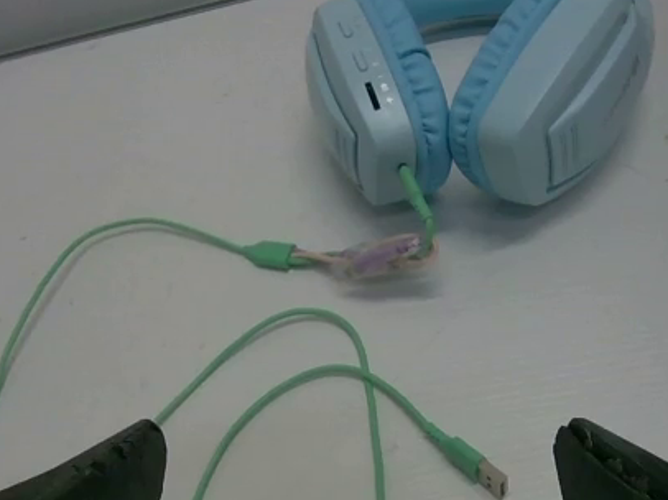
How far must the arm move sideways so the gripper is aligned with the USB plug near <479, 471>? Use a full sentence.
In the left-right direction, the USB plug near <479, 471> is displaced from the claw by 4.9 centimetres to the right.

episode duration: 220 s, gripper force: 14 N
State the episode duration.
220 s

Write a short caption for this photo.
Headphones and cable on a white surface

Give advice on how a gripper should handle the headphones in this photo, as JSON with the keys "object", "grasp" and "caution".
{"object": "headphones", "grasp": "grip gently by the headband or the hard outer shell of an ear cup", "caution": "avoid squeezing the soft cushions or pulling on the attached cable"}

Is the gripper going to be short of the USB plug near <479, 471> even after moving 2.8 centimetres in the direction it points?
yes

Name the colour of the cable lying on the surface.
The cable is green.

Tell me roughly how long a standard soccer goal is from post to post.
A standard soccer goal is about 7.32 metres wide between the posts.

